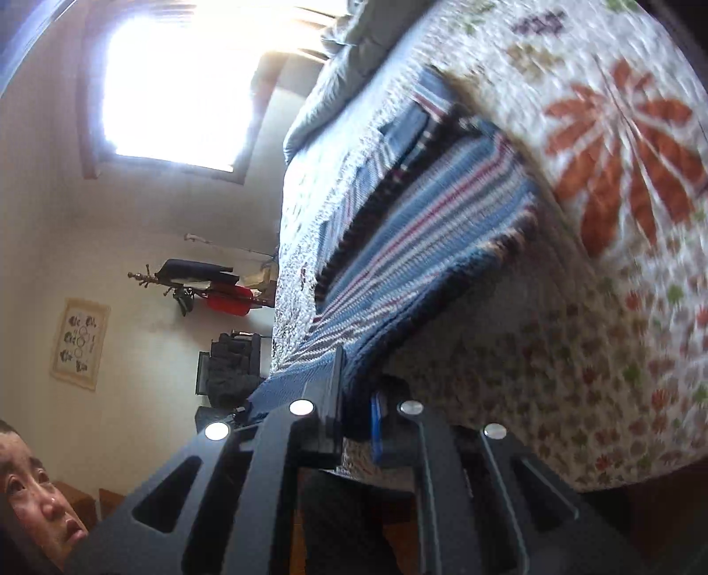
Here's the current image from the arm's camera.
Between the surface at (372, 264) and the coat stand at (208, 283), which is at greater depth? the coat stand at (208, 283)
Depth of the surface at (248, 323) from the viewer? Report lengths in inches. about 104.0 in
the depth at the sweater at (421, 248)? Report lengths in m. about 0.321 m
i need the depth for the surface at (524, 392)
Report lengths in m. about 0.177 m
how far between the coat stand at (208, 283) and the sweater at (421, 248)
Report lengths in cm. about 238.6 cm
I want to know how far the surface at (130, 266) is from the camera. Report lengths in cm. about 209.7 cm
